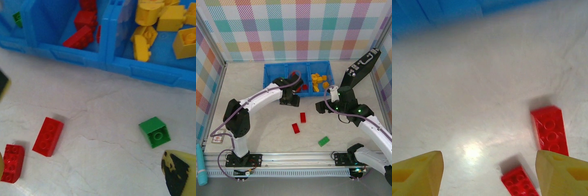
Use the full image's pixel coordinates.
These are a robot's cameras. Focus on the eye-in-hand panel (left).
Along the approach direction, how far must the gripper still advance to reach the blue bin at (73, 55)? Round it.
9 inches
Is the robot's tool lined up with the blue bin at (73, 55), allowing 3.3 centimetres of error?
yes
